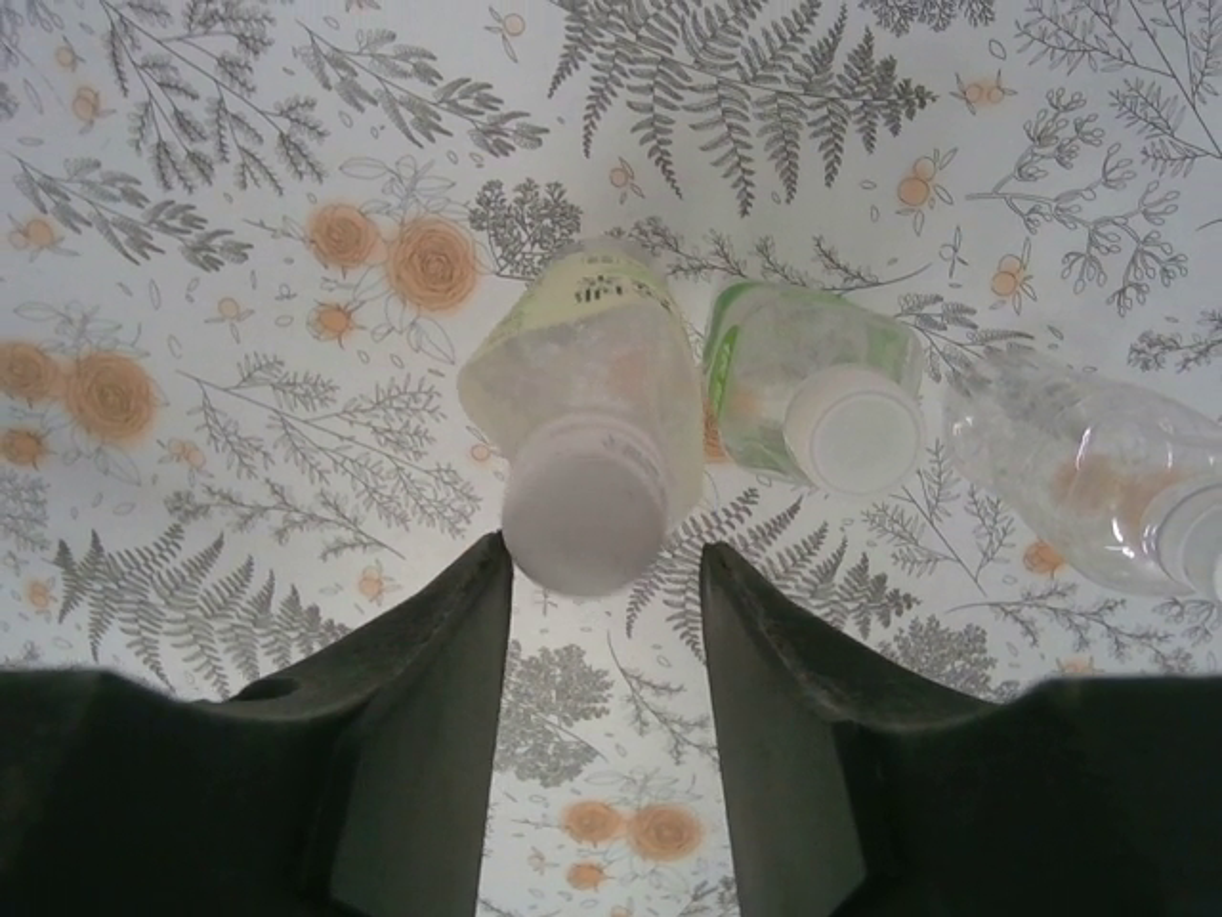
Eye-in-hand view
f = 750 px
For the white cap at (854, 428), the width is 3.4 cm.
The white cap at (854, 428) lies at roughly 18.3 cm from the camera.
